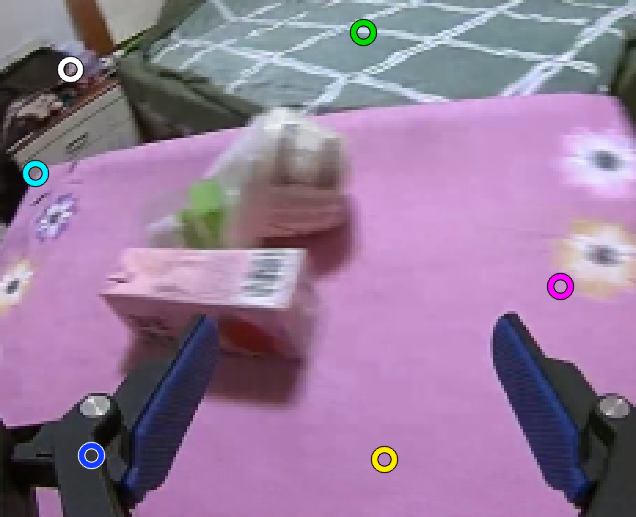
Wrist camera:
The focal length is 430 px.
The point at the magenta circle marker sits 217 millimetres from the camera.
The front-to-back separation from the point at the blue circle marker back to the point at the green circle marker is 1035 millimetres.
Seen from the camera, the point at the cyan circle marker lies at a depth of 1566 millimetres.
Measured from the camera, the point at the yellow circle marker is 183 millimetres away.
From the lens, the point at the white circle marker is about 1599 millimetres away.
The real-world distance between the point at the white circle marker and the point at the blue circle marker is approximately 2083 millimetres.
